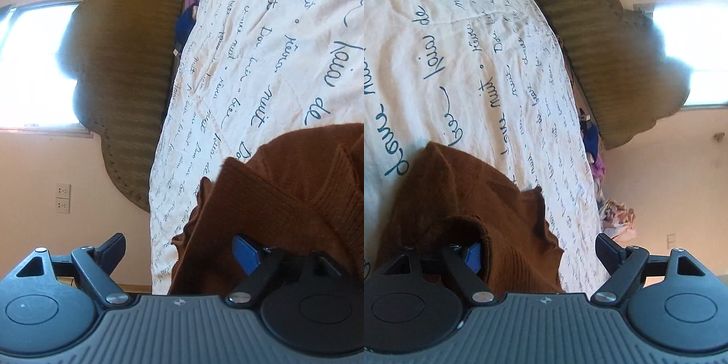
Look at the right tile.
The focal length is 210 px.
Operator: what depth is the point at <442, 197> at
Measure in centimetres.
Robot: 12.5 centimetres.
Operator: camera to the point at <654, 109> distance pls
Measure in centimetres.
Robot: 143.1 centimetres.
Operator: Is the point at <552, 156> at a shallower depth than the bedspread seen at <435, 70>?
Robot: No.
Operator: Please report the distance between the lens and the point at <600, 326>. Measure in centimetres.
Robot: 4.3 centimetres.
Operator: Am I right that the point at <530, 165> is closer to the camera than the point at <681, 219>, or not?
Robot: Yes.
